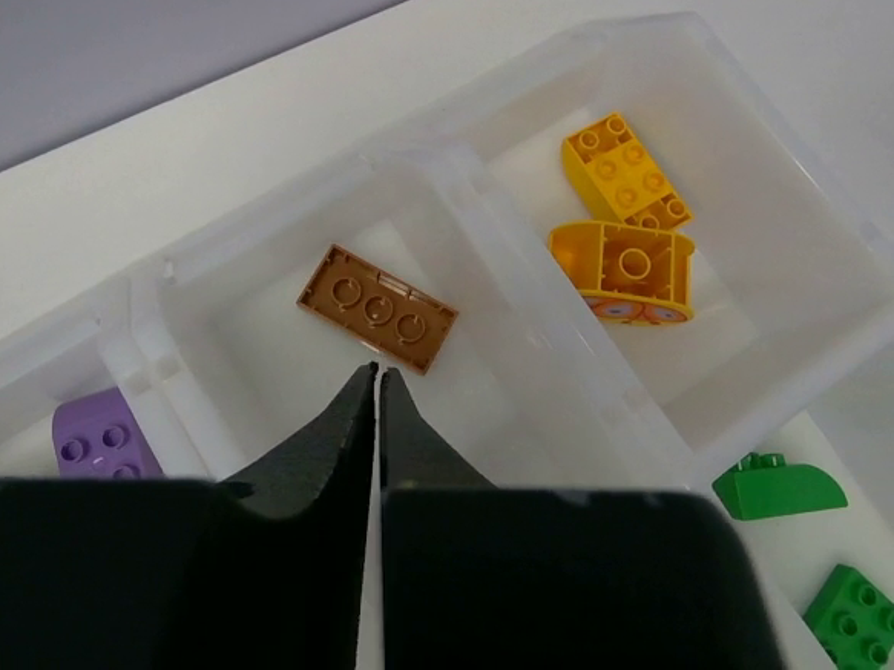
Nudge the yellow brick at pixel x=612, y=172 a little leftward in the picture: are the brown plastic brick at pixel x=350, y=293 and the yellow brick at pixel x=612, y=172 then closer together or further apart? closer together
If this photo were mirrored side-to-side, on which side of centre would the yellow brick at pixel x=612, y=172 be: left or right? left
